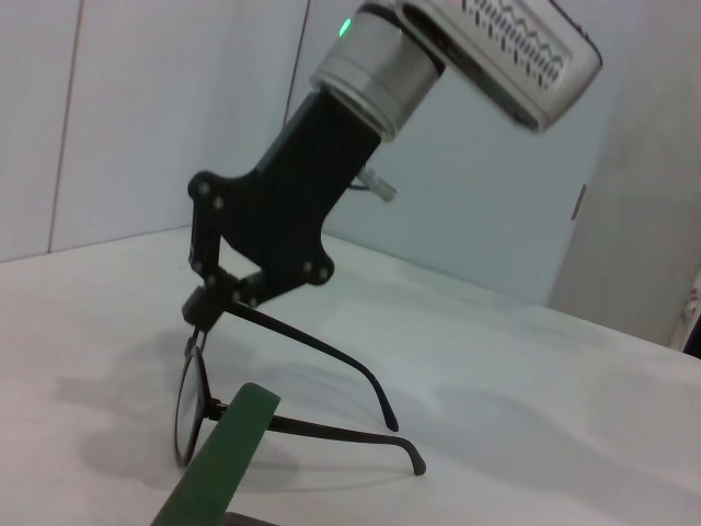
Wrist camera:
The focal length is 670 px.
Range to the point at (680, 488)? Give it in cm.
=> About 45.3 centimetres.
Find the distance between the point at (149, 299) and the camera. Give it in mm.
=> Looks like 536 millimetres.
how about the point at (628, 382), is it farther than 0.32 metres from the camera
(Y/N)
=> Y.
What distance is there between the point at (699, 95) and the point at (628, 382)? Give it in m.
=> About 1.403 metres.
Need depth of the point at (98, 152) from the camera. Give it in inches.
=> Roughly 22.9 inches from the viewpoint.
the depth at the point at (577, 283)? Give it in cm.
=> Roughly 186.8 centimetres from the viewpoint.
